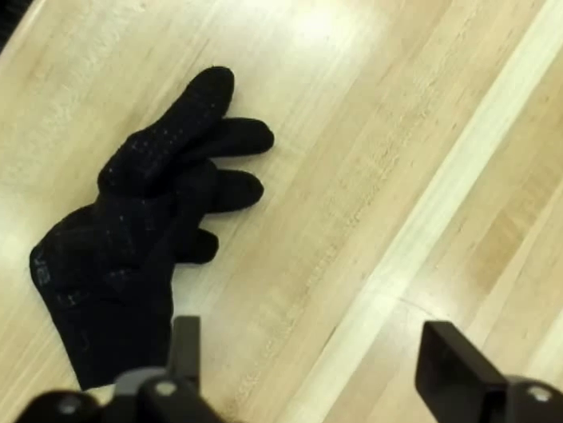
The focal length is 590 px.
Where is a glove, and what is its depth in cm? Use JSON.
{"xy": [133, 240], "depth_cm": 30.3}
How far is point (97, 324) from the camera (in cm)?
33.6
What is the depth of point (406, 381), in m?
0.393
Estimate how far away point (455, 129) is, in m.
0.379
